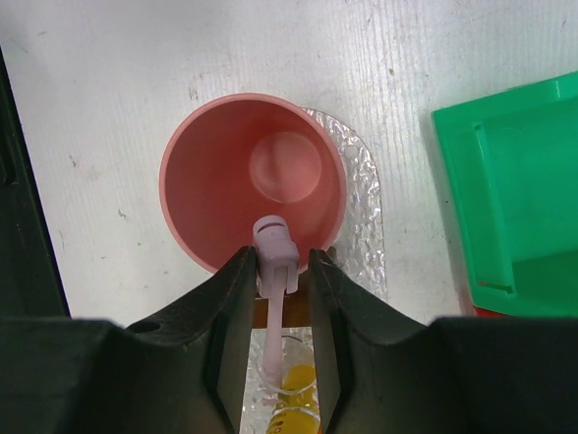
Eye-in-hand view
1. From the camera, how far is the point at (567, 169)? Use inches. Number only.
9.3
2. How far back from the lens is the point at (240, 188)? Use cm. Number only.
24.1
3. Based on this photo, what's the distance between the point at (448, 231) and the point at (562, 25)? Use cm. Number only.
13.7
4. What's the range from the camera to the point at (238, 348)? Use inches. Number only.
3.9
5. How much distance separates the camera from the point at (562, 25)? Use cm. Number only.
22.1
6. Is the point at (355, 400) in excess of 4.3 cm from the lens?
Yes
